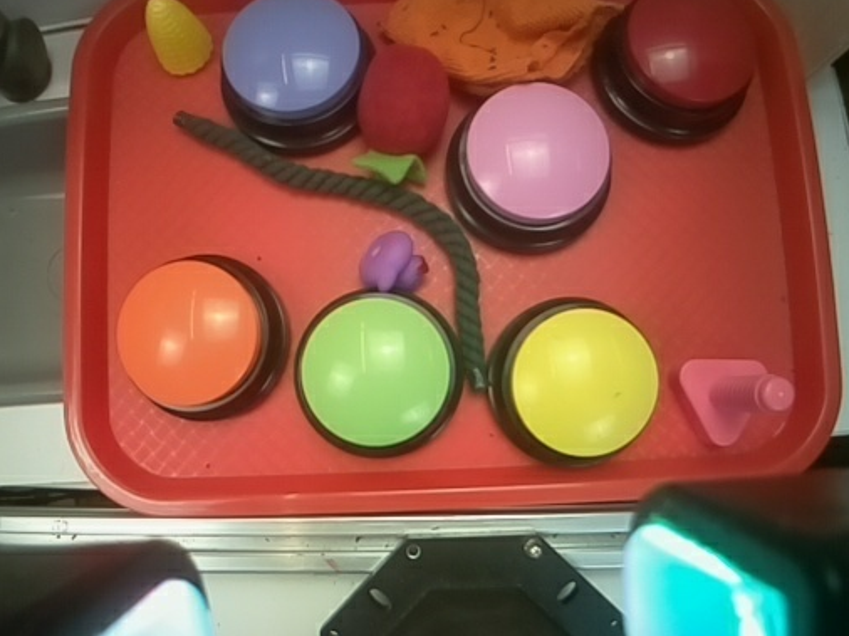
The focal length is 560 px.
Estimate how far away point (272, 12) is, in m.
0.27
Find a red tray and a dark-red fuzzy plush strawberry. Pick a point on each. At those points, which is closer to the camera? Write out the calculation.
Red tray: pixel (98, 217), depth ≈ 29.2 cm
Dark-red fuzzy plush strawberry: pixel (401, 96), depth ≈ 25.9 cm
Compare the depths: 25.9 < 29.2
Answer: dark-red fuzzy plush strawberry
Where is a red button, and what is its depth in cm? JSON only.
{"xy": [688, 44], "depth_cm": 26.6}
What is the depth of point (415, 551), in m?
0.28
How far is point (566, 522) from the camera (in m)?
0.28
